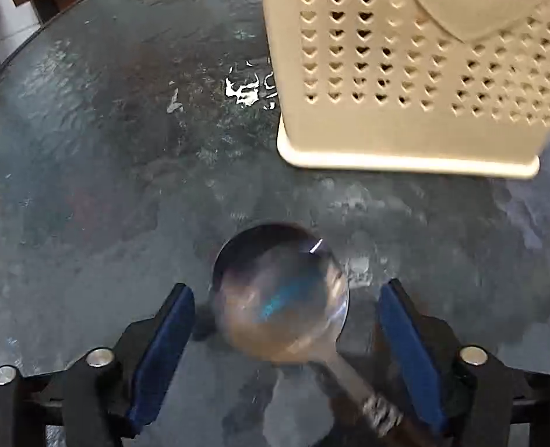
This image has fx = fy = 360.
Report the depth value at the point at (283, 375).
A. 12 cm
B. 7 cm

A. 12 cm

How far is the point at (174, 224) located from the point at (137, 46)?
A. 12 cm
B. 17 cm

B. 17 cm

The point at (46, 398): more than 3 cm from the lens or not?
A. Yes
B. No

A. Yes

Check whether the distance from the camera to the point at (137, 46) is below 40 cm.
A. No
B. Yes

B. Yes

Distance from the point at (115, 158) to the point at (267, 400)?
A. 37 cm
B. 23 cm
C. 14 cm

C. 14 cm

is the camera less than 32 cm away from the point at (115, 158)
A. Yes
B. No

A. Yes

